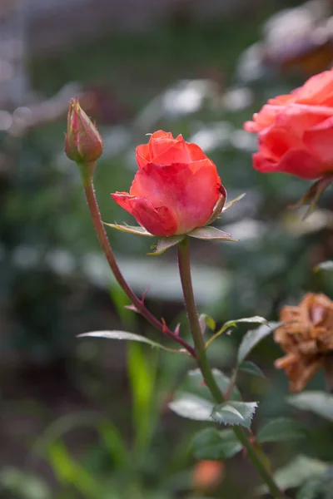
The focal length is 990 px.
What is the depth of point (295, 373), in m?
0.55
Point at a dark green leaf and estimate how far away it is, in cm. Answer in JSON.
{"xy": [127, 338], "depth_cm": 48.5}
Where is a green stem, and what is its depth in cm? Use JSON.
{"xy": [115, 265], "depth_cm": 47.0}
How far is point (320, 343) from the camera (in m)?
0.54
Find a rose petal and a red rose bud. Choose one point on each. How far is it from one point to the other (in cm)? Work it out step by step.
Rose petal: pixel (181, 190), depth ≈ 46.3 cm
Red rose bud: pixel (172, 187), depth ≈ 46.4 cm
Offset across the image ≈ 0.4 cm
Depth offset = 46.4 - 46.3 = 0.1 cm
Distance = √(offset across the image² + depth offset²) = √(0.4² + 0.1²) = 0.4 cm
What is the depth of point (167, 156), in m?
0.47
